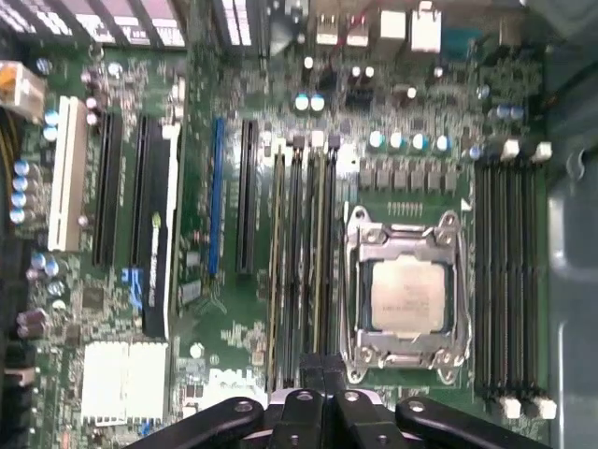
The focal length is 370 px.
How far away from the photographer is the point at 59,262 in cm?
21.0

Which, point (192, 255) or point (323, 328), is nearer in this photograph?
point (192, 255)

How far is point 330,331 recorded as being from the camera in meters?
0.216

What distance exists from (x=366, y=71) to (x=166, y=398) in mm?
221

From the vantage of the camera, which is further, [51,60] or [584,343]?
[51,60]

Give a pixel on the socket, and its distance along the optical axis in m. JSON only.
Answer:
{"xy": [404, 295], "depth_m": 0.214}

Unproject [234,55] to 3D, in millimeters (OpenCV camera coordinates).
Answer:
(-39, -107, 226)

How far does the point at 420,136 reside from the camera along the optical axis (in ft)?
0.723

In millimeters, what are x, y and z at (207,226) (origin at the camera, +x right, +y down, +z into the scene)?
(-48, -1, 197)

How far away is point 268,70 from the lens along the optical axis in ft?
0.747

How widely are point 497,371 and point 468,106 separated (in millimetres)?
163

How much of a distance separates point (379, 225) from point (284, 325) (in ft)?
0.264

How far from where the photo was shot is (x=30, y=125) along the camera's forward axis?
21.5 centimetres

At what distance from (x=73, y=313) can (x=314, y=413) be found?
0.170 m

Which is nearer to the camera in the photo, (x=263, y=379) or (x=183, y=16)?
(x=183, y=16)

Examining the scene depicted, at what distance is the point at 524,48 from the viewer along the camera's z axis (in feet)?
0.776

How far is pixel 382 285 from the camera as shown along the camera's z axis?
0.214 meters

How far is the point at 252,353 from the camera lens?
0.215 metres
